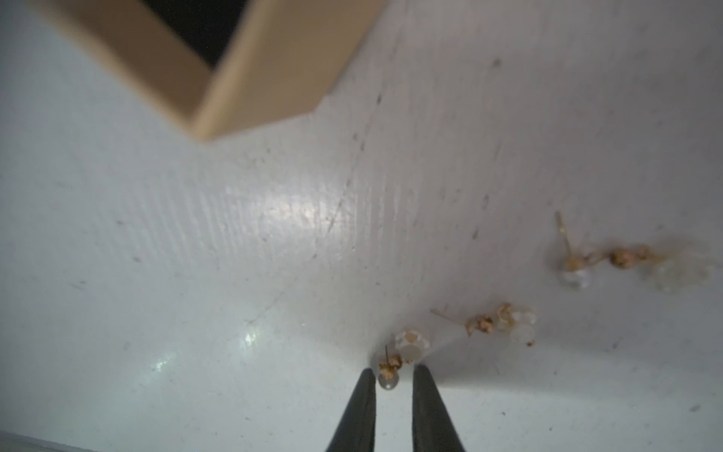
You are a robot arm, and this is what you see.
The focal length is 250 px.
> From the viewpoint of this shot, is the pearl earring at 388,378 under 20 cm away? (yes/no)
yes
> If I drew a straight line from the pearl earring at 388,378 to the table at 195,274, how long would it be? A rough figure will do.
A string stretched from the pearl earring at 388,378 to the table at 195,274 would measure 7 cm.
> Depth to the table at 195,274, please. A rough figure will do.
Relative to the camera, the table at 195,274 sits at a depth of 8 cm.
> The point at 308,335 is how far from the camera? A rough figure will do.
Relative to the camera, the point at 308,335 sits at a depth of 9 cm.
